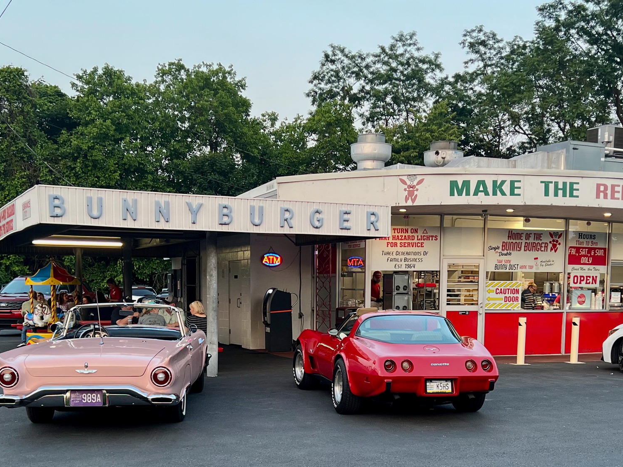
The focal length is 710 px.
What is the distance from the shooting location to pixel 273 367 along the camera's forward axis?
559 inches

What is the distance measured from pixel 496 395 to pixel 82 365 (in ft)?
20.0

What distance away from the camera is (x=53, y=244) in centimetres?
1857

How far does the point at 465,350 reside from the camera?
29.0 ft

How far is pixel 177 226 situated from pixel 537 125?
28.2m

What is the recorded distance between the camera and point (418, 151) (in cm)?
3655

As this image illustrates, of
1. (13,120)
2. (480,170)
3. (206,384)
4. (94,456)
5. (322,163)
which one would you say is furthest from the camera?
(322,163)

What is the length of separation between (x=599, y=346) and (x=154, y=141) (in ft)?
86.5

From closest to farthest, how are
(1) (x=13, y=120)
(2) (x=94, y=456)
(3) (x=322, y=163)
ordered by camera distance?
(2) (x=94, y=456)
(1) (x=13, y=120)
(3) (x=322, y=163)

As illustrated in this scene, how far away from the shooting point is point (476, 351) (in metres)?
8.82

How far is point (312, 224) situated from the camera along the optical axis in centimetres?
1283

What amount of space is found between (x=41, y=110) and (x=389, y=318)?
95.4 ft

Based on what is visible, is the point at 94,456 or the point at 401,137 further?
the point at 401,137

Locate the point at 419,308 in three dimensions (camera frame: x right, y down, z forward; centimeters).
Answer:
(246, 172, 1604)

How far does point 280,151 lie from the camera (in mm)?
41896

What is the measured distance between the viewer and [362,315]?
9.86 metres

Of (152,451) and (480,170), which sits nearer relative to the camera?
(152,451)

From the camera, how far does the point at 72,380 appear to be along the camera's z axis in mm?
7378

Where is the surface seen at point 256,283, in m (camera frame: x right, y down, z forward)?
(-1.35, 1.24, 17.67)

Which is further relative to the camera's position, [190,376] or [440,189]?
[440,189]

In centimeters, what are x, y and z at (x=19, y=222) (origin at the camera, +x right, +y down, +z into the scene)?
(-477, -19, 1185)

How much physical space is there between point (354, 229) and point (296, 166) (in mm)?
27904

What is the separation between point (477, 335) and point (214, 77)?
29.2 m
